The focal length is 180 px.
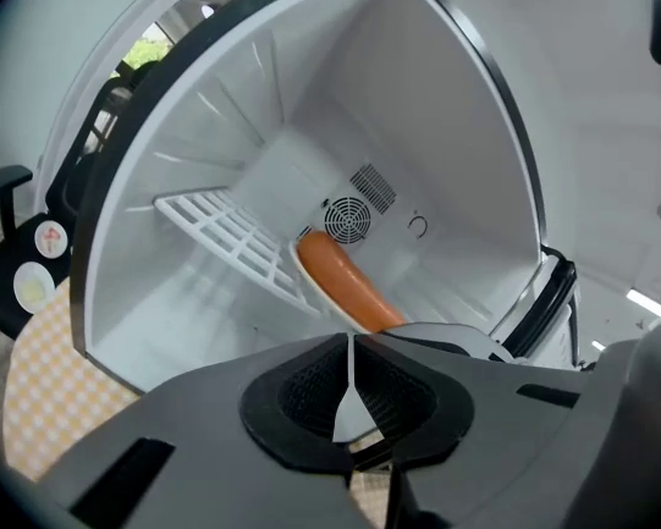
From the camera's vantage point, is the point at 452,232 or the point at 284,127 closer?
the point at 284,127

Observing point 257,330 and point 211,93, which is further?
point 257,330

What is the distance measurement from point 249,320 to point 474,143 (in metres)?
0.413

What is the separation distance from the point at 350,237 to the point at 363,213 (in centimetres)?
4.8

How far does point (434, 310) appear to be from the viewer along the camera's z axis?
275 millimetres

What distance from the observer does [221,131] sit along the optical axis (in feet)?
0.357

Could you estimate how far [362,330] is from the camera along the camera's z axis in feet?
0.629

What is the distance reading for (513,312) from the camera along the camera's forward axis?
0.185 m

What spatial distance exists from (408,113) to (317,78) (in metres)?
0.113

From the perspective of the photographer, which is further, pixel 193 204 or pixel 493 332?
pixel 493 332

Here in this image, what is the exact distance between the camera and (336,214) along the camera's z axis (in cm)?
29.4

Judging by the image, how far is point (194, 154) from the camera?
104mm

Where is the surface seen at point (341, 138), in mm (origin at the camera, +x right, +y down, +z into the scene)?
(14, -195, 248)

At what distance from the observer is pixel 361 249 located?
0.334 meters

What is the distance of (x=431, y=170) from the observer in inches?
8.80

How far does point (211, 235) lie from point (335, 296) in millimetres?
128

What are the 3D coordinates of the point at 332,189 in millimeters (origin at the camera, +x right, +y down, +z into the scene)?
(3, -119, 281)

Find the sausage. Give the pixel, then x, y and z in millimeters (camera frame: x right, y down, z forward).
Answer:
(346, 280), at (17, 17, 197)
